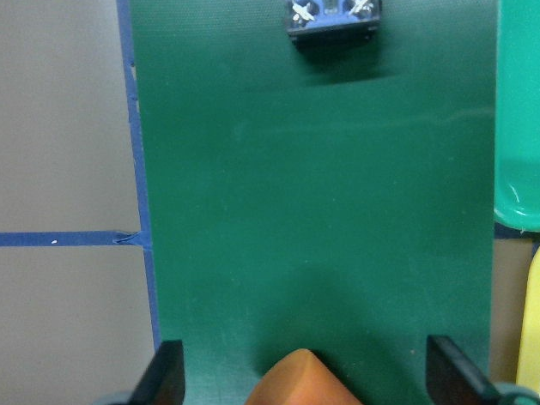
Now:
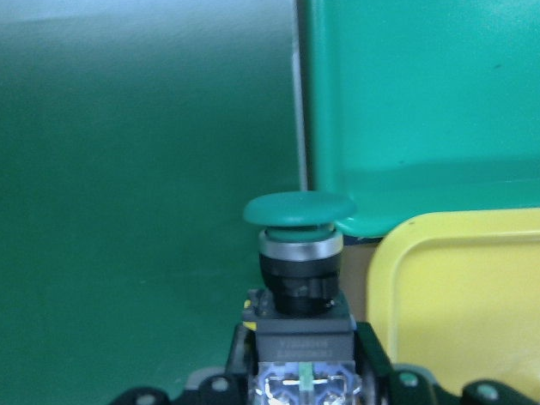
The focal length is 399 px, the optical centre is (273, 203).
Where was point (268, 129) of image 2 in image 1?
[463, 109]
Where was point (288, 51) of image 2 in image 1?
[494, 29]
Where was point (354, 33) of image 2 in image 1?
[527, 16]
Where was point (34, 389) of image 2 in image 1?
[204, 346]
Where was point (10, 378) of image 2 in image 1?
[183, 334]
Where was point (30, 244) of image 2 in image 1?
[216, 209]
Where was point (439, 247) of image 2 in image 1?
out of view
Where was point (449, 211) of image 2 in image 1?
out of view
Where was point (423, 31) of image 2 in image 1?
out of view
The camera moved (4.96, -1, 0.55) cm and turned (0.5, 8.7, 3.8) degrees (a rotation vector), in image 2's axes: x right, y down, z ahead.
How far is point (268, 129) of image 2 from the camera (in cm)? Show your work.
Match in image 1: (463, 109)
Lens distortion: small
Without the rotation = (463, 109) rotated by (-0.5, -8.7, -3.8) degrees = (387, 108)
Shift in x = 387 − 268 = 119 px
Pixels from centre = 387 − 273 = 114 px
Depth = (focal length × move right − pixels from centre × move ahead) ÷ shift = (399 × 4.96 − 114 × 0.55) ÷ 119 = (1979.04 − 62.7) ÷ 119 = 1916.34 ÷ 119 = 16.1 cm
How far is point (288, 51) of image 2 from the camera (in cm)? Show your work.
Match in image 1: (494, 29)
Lens distortion: small
Without the rotation = (494, 29) rotated by (-0.5, -8.7, -3.8) degrees = (409, 33)
Shift in x = 409 − 288 = 121 px
Pixels from centre = 409 − 273 = 136 px
Depth = (focal length × move right − pixels from centre × move ahead) ÷ shift = (399 × 4.96 − 136 × 0.55) ÷ 121 = (1979.04 − 74.8) ÷ 121 = 1904.24 ÷ 121 = 15.7 cm
